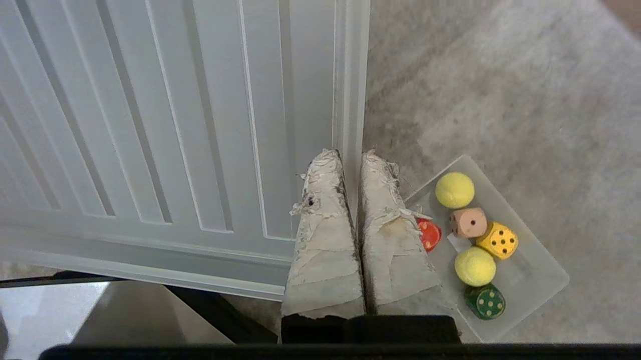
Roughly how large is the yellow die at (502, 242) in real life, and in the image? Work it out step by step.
True size ≈ 5.3 cm
Edge pixels: (487, 233), (515, 250)
Size in the image = sqrt((515 - 487)^2 + (250 - 233)^2) = 33 px
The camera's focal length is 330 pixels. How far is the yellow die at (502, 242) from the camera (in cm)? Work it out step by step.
Depth = focal length * true size / size in the image = 330 * 5.3 / 33 = 53.0 cm
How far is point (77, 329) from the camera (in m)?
0.37
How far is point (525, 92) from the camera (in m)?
0.62
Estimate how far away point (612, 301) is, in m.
0.58
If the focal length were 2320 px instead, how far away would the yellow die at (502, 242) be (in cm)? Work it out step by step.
Depth = focal length * true size / size in the image = 2320 * 5.3 / 33 = 372.6 cm
